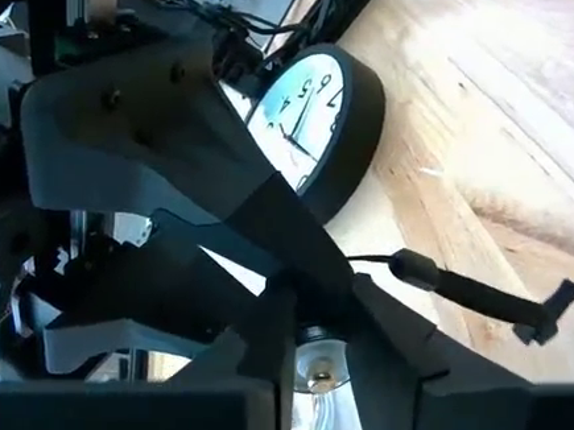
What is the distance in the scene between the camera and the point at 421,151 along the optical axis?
1.025ft

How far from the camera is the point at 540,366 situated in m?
0.21

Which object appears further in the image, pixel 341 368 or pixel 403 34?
pixel 403 34

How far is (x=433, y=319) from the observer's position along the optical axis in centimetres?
26.0

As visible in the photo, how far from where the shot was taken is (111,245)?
145 millimetres

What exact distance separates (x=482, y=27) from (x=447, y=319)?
8.14 inches

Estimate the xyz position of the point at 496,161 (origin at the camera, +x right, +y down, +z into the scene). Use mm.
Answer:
(127, -32, 261)

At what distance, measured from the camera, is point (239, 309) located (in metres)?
0.13

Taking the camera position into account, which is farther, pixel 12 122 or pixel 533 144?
pixel 533 144

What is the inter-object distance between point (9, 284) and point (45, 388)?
3.74 inches

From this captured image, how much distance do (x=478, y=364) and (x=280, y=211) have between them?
59 millimetres

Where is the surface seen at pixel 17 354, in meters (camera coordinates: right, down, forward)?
(-0.089, 0.046, 0.139)

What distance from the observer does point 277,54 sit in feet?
1.59

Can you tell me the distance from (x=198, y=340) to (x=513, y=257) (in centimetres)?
18.6

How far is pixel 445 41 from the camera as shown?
33.0 cm

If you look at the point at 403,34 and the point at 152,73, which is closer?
the point at 152,73

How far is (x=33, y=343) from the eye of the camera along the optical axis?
0.14m

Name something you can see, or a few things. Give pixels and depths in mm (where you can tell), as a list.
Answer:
- black lanyard cord (474,292)
- clock (314,100): 406 mm
